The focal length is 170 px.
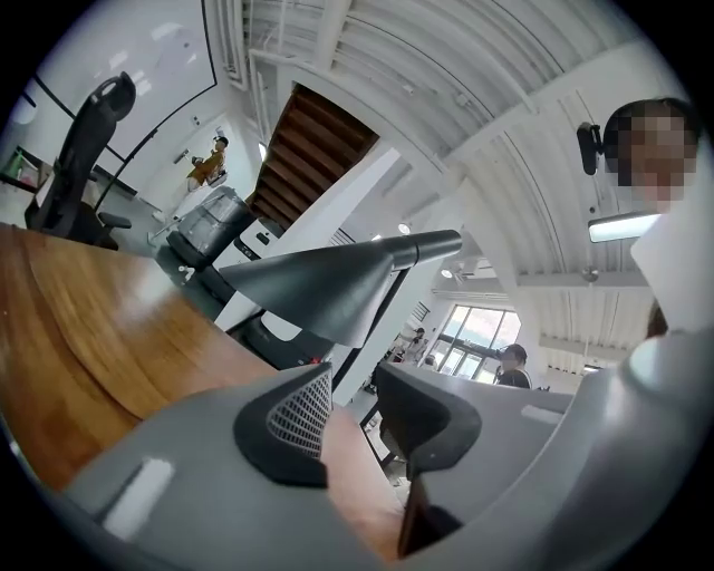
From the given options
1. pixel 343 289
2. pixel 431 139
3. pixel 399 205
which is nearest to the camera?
pixel 343 289

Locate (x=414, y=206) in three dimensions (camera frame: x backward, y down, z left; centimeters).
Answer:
(-600.3, -298.4, -228.2)

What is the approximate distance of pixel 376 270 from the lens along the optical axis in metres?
0.165

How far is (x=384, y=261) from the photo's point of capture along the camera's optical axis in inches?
6.88

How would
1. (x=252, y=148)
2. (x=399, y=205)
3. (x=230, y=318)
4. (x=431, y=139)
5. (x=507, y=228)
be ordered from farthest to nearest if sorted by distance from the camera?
(x=399, y=205)
(x=252, y=148)
(x=507, y=228)
(x=431, y=139)
(x=230, y=318)

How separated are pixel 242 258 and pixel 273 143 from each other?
5.934 feet

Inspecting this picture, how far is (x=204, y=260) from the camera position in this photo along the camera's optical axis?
168.1cm

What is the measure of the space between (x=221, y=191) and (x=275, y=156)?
102.9 centimetres

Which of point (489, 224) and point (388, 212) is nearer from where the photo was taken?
point (489, 224)

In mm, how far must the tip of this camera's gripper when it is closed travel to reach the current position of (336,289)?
61

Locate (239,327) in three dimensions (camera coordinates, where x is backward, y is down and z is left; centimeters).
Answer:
(-140.8, 42.2, 111.7)

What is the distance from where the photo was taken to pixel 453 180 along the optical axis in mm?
1422

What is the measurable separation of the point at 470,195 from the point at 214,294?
2.946 m

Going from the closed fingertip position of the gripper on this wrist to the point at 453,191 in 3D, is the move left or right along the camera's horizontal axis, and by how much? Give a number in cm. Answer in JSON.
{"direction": "right", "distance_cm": 99.7}

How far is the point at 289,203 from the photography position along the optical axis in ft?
8.570

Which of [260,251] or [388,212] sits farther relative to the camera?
[388,212]

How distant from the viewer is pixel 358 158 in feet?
6.019

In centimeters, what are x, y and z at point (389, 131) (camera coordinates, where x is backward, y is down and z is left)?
(-130.3, -150.5, -33.8)

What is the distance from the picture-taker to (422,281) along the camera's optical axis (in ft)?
4.001

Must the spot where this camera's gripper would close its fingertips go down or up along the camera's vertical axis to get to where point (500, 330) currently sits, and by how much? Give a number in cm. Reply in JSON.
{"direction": "down", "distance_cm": 179.9}

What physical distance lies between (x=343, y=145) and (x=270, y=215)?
5.920ft

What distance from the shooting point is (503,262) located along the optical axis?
177.9 centimetres

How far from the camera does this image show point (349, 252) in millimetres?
161

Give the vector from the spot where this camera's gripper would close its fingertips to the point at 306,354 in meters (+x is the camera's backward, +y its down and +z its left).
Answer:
(-1.232, 0.548, 0.427)

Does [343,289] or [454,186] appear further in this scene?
[454,186]

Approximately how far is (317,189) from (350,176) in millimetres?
1249

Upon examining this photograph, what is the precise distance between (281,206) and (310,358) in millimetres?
2486
